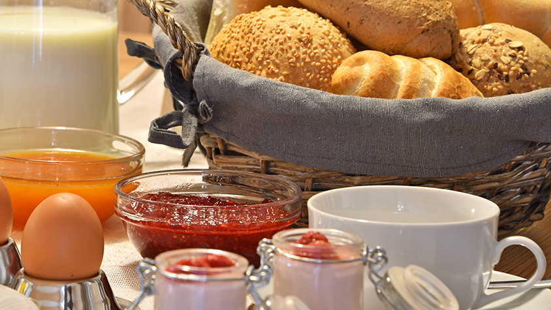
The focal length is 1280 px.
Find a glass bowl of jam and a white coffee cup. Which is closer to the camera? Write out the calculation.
Glass bowl of jam: at (205, 209), depth ≈ 69.9 cm
White coffee cup: at (425, 237), depth ≈ 63.1 cm
Depths: 63.1 < 69.9
Closer: white coffee cup
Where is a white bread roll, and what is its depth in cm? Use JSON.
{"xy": [398, 78], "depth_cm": 77.4}
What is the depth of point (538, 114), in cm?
73.4
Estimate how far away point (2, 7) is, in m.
0.89
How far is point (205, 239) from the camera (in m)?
0.70
